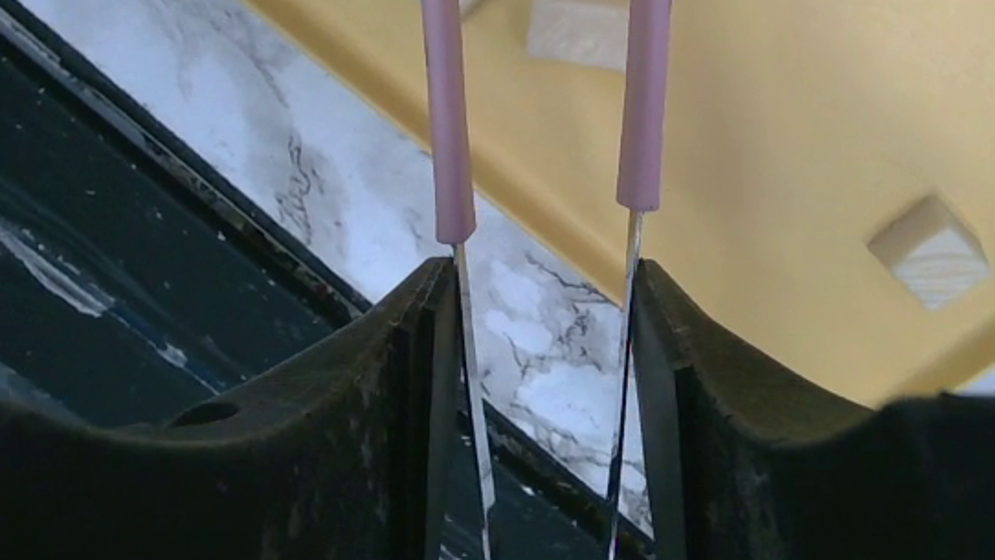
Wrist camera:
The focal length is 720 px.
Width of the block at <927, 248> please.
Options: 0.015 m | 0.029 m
0.029 m

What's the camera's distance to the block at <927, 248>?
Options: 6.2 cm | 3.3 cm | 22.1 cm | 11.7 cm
22.1 cm

